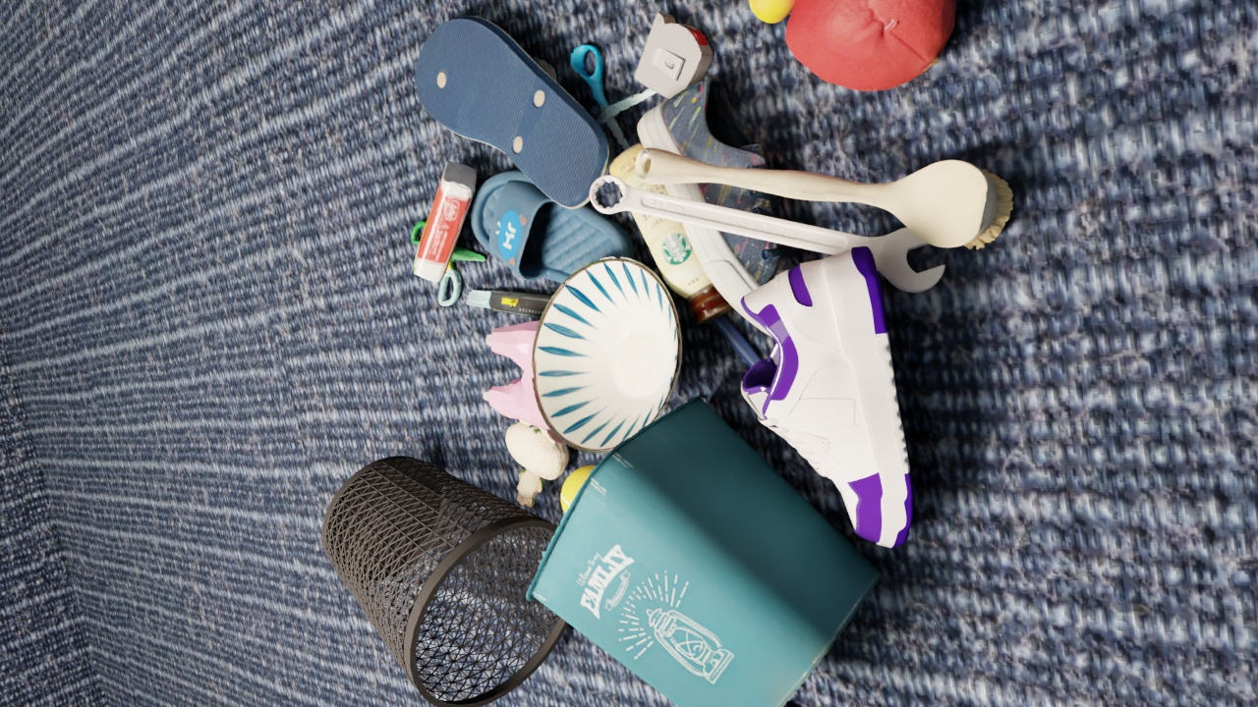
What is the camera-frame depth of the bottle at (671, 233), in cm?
78.7
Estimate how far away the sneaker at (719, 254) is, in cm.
72.5
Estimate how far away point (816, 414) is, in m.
0.629
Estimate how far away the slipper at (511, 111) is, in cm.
87.7
